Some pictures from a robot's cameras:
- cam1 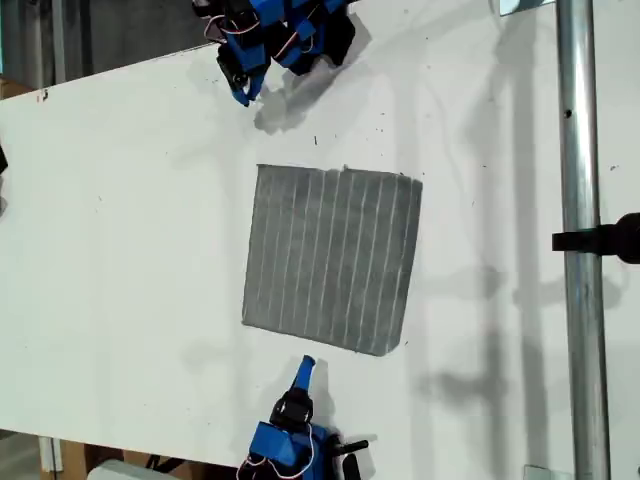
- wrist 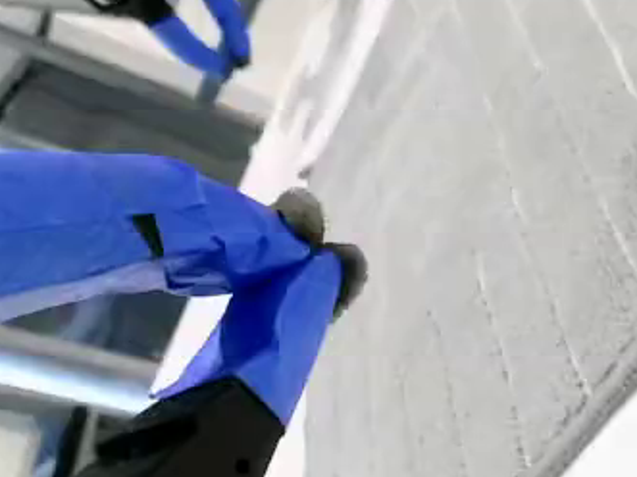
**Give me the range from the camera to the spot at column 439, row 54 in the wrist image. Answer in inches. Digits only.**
14.5

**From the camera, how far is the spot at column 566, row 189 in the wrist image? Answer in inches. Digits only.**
8.9

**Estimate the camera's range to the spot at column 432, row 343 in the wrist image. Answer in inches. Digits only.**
10.9

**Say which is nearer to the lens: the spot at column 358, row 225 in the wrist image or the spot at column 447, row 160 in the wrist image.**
spot at column 447, row 160 in the wrist image

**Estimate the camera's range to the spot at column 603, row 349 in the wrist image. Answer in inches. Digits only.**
7.6

